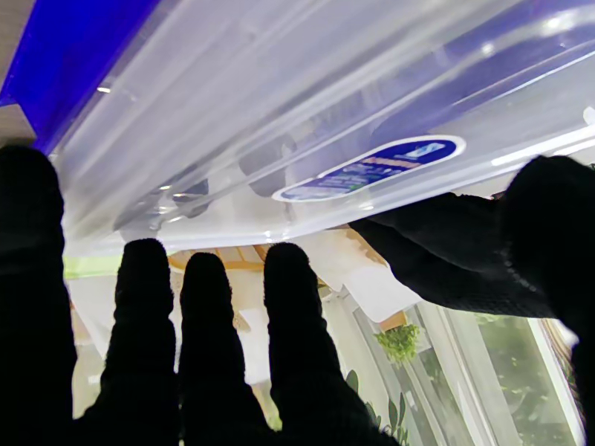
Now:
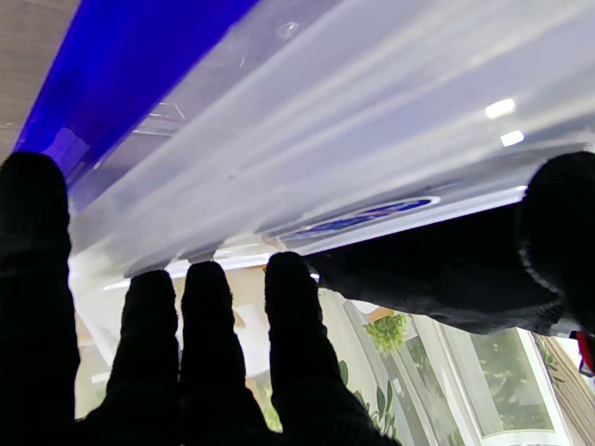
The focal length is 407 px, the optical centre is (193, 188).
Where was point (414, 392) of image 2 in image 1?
[427, 406]
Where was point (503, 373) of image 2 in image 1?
[522, 389]
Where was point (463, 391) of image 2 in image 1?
[480, 407]
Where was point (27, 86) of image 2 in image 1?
[10, 29]
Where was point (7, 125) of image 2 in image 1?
out of view
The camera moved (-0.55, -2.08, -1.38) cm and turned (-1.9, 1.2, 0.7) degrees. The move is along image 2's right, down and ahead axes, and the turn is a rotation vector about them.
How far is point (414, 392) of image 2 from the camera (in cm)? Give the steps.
Match in image 1: (427, 406)
Lens distortion: small
With the camera's turn undone = (427, 406) rotated by (1.9, -1.2, -0.7) degrees = (414, 384)
Shift in y = 384 - 392 = -8 px, too small to triangulate
Estimated depth ≈ 76.9 cm
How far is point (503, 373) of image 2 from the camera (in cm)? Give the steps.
Match in image 1: (522, 389)
Lens distortion: small
With the camera's turn undone = (522, 389) rotated by (1.9, -1.2, -0.7) degrees = (506, 366)
Shift in y = 366 - 373 = -7 px, too small to triangulate
Estimated depth ≈ 83.8 cm
